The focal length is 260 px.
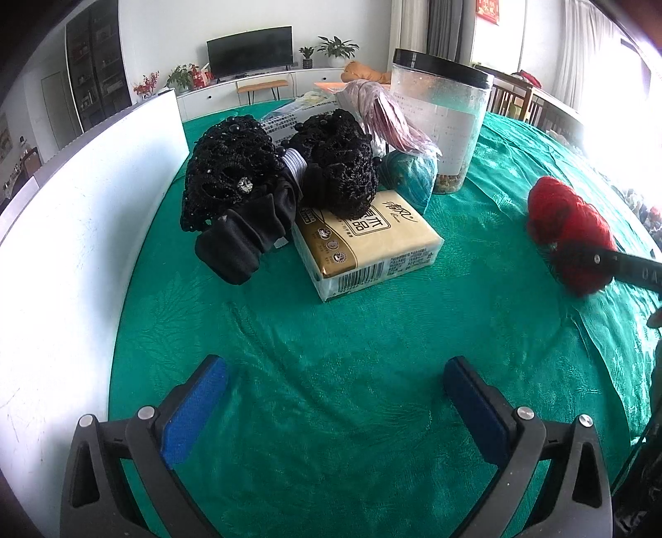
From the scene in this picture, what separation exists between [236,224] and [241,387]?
2.90 inches

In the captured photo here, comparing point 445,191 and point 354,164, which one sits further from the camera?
point 445,191

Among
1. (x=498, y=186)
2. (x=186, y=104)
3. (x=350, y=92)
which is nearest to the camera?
(x=350, y=92)

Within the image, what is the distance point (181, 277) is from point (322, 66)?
2980mm

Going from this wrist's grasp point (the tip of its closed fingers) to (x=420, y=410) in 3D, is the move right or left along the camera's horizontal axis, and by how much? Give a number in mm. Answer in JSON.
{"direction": "right", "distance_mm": 39}

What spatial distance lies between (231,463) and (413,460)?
0.259ft

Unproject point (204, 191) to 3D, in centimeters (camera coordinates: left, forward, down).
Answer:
(5.9, 9.9, -4.2)

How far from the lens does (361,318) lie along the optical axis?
130 mm

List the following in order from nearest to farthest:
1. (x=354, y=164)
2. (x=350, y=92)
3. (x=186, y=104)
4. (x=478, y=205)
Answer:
(x=354, y=164)
(x=350, y=92)
(x=478, y=205)
(x=186, y=104)

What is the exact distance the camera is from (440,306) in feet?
0.442

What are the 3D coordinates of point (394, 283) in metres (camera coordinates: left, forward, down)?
(-0.034, 0.143, -0.001)

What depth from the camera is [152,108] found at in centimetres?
15.5

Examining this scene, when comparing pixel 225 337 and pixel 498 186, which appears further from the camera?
pixel 498 186

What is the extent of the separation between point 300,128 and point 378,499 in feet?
0.620

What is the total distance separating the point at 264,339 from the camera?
121 millimetres

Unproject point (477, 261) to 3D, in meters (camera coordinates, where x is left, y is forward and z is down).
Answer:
(-0.099, 0.157, -0.016)

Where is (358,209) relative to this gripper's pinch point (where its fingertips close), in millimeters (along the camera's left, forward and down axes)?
(-13, 3, -76)

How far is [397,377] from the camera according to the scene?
11.1 centimetres

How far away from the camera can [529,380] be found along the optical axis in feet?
0.343

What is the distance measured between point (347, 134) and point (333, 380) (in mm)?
128

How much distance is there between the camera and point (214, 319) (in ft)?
0.418

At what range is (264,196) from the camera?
0.340ft

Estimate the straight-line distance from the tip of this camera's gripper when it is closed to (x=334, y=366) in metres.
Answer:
0.017

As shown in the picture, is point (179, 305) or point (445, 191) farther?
point (445, 191)

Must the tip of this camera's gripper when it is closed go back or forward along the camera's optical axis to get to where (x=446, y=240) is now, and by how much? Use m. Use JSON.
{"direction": "forward", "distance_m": 0.037}

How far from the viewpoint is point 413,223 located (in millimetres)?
139
